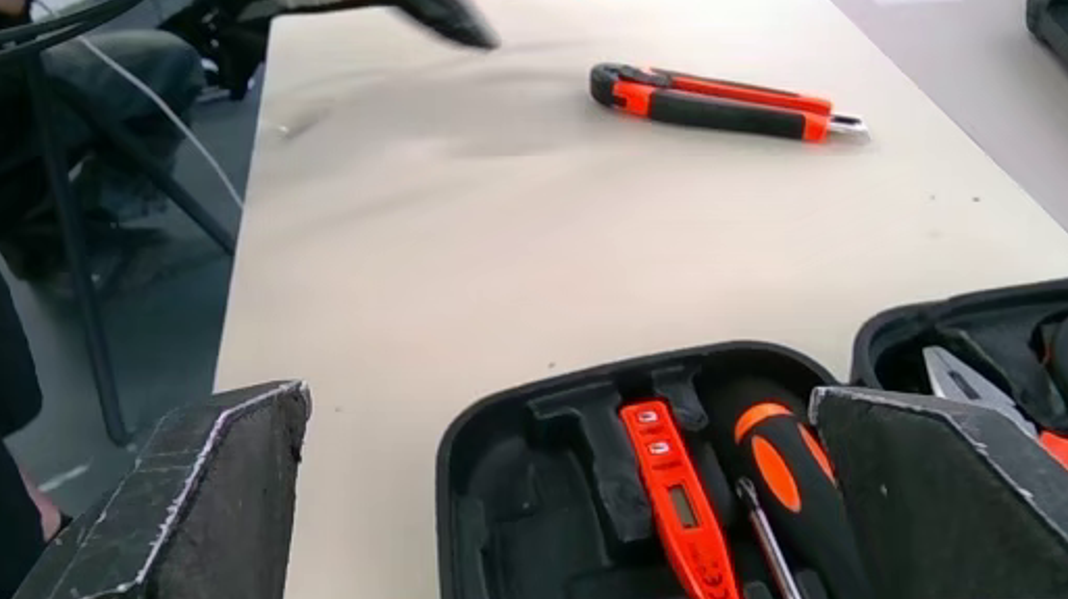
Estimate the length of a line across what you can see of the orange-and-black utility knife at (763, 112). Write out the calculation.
Actual size ≈ 15.0 cm
Opposite edges: (590, 84), (866, 130)
Apparent size = sqrt((866 - 590)^2 + (130 - 84)^2) = 280 px
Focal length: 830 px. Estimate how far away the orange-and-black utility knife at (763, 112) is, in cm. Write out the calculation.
Depth = focal length * actual size / apparent size = 830 * 15.0 / 280 = 44.5 cm
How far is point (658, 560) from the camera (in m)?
0.257
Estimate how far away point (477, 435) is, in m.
0.277
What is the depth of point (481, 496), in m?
0.271
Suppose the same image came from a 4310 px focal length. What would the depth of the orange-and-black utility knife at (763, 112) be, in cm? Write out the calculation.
Depth = focal length * actual size / apparent size = 4310 * 15.0 / 280 = 230.9 cm
